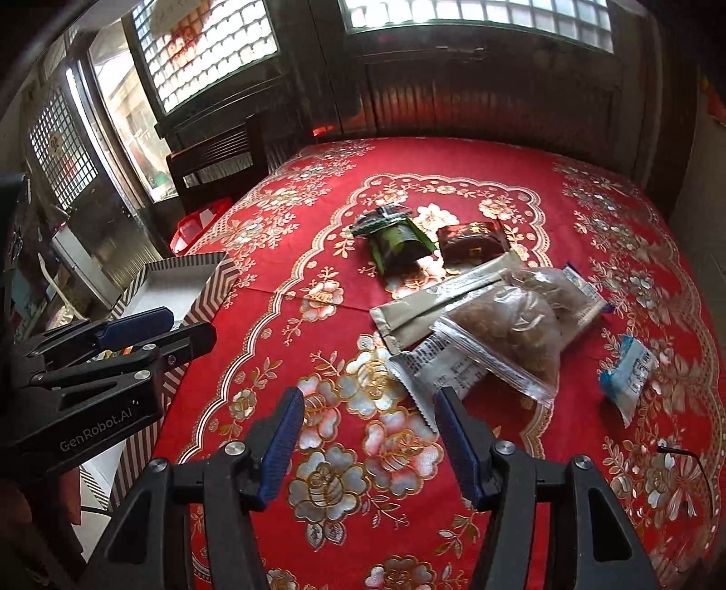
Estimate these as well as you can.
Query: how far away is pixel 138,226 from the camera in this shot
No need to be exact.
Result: about 1349 mm
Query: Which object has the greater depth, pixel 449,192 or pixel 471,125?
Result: pixel 471,125
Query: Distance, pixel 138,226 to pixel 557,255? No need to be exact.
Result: about 2145 mm
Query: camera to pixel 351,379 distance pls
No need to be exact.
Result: about 218 mm
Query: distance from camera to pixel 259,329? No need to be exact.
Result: about 271 mm
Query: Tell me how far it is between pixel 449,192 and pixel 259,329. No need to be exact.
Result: about 311 mm
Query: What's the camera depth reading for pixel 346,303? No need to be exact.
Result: about 268 mm
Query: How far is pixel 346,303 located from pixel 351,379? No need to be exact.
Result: about 81 mm
